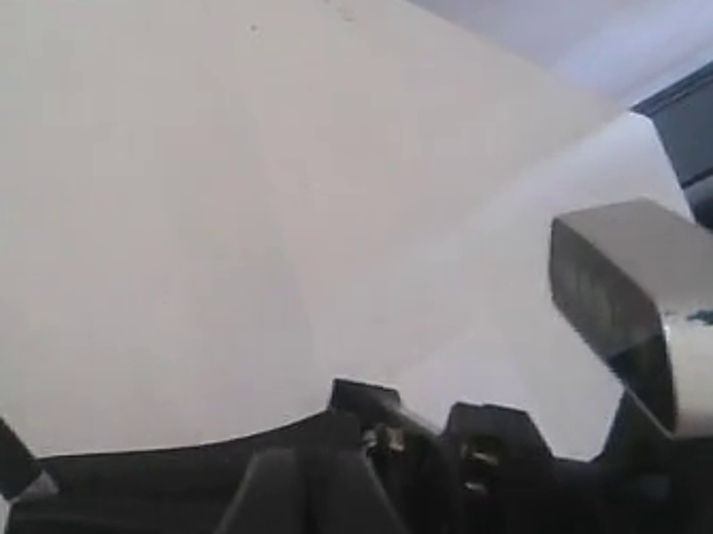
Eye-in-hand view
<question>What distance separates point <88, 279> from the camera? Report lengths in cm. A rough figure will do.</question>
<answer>32</answer>
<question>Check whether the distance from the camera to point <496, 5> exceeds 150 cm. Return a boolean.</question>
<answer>false</answer>
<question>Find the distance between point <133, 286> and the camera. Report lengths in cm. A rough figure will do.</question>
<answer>34</answer>
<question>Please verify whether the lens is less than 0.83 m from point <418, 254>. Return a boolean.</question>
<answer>true</answer>
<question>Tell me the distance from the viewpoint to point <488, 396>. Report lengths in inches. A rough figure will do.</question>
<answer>19</answer>
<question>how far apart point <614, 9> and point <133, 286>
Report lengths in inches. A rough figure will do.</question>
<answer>23</answer>
